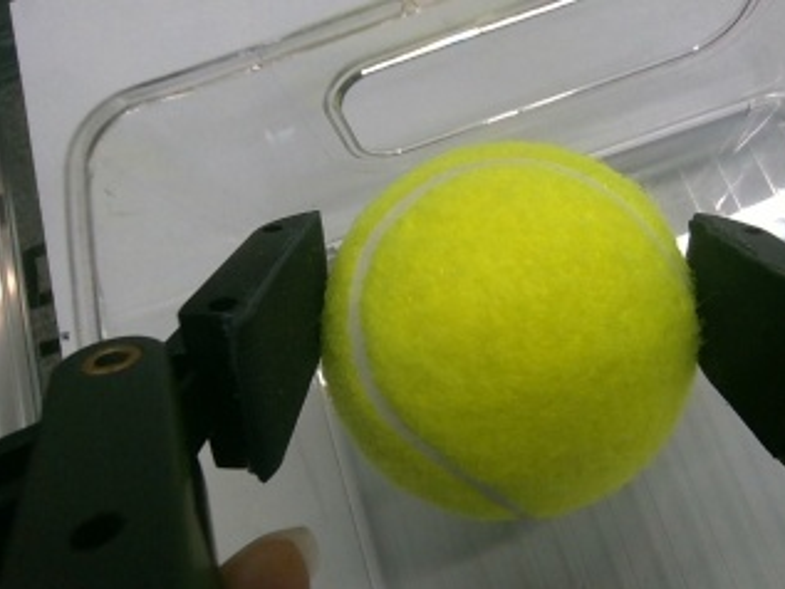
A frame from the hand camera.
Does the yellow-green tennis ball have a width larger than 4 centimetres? yes
